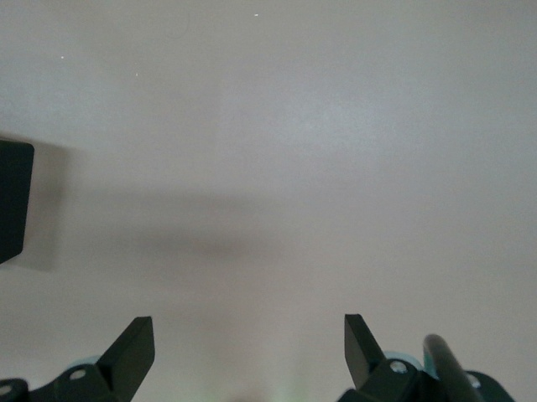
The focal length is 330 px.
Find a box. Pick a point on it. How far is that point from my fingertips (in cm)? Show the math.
Where the fingertips would meet: pixel (249, 320), depth ≈ 16.4 cm
Box: pixel (13, 201), depth ≈ 58.7 cm
Forward = object depth - fingertip depth = 58.7 - 16.4 = 42.3 cm
Right of the fingertips ≈ -45.8 cm
Down from the fingertips ≈ -6.1 cm
Total distance = √(forward² + right² + down²) = √(42.3² + (-45.8)² + (-6.1)²) = 62.6 cm
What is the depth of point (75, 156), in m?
0.61
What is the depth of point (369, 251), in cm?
62.9
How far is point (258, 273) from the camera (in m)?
0.64
